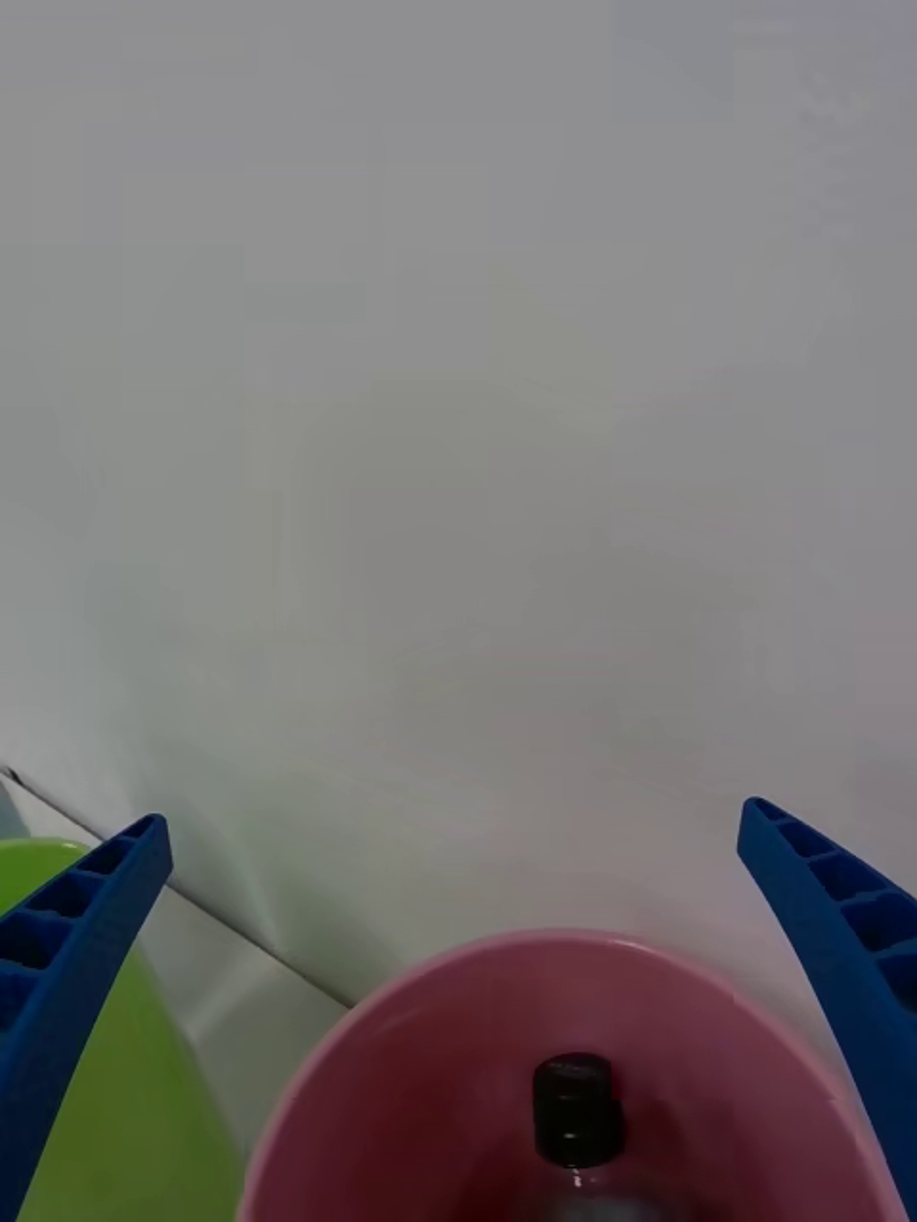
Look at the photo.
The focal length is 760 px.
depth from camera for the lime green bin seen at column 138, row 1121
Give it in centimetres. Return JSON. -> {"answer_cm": 30.4}
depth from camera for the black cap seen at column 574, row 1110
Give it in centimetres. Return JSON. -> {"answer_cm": 25.0}
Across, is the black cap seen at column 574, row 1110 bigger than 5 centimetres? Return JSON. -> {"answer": false}
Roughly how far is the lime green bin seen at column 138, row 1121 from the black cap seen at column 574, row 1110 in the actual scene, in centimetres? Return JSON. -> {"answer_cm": 18.3}
